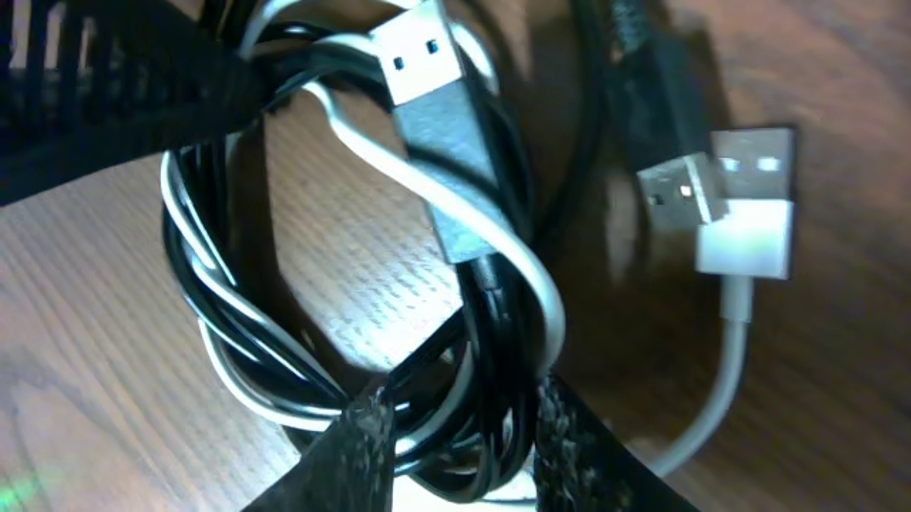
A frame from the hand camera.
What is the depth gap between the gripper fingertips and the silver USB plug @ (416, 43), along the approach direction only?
Close to 24 millimeters.

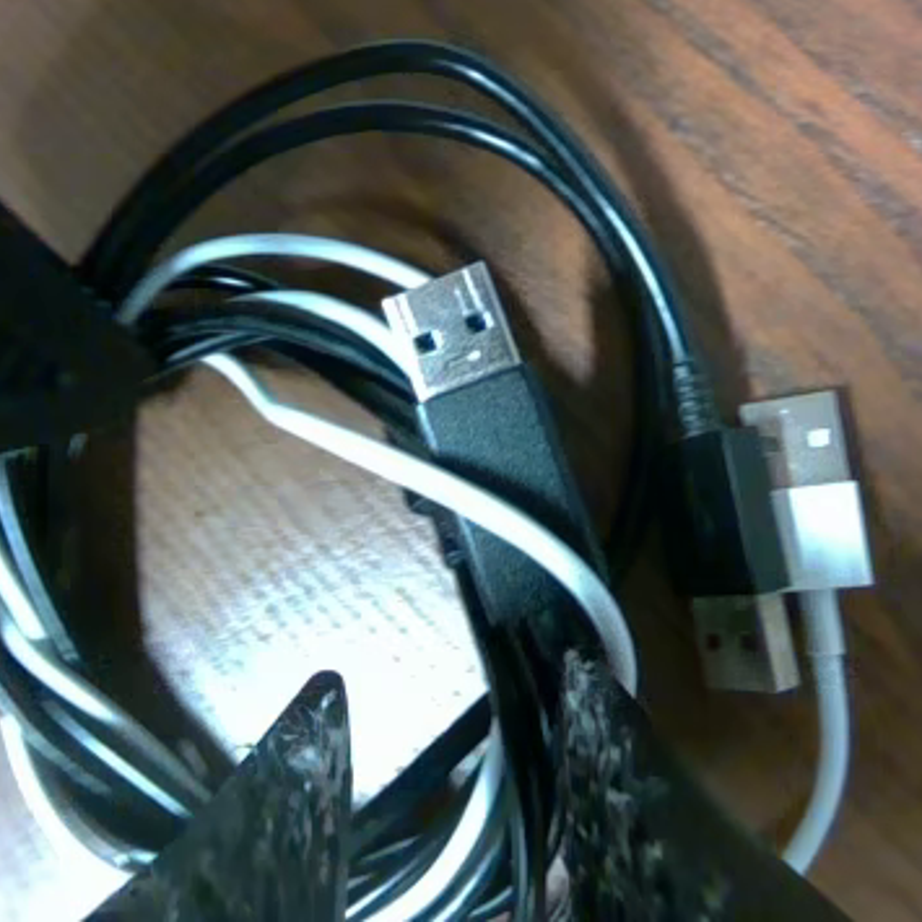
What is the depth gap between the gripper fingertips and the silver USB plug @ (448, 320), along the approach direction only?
Close to 40 millimeters.

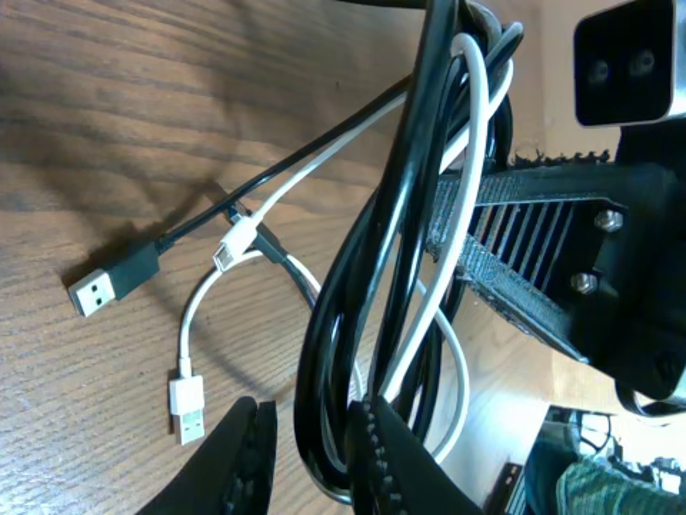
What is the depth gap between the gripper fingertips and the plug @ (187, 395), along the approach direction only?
Close to 81 millimeters.

